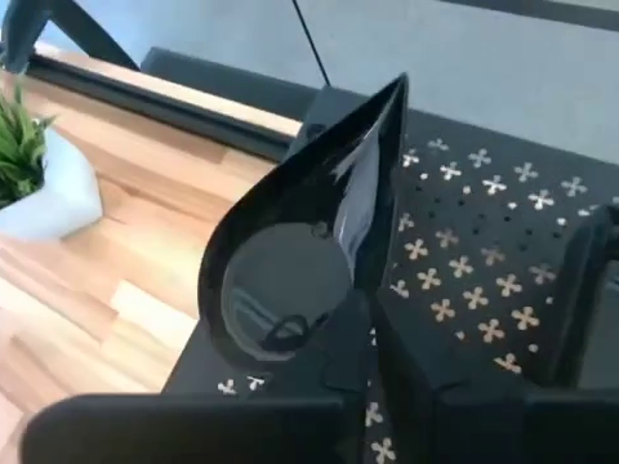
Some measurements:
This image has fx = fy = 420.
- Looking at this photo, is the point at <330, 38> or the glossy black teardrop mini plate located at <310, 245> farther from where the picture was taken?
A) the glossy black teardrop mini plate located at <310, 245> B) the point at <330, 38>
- B
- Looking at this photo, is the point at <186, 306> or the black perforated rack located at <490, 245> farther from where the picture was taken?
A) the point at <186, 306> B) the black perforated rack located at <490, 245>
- A
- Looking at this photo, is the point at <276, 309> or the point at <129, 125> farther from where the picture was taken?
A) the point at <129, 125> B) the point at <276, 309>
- A
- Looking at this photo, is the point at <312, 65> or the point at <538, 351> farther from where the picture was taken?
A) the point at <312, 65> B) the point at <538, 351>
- A
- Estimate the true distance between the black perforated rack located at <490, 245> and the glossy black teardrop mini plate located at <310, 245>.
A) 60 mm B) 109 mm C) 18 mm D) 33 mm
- A
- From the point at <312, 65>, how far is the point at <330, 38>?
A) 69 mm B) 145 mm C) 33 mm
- B
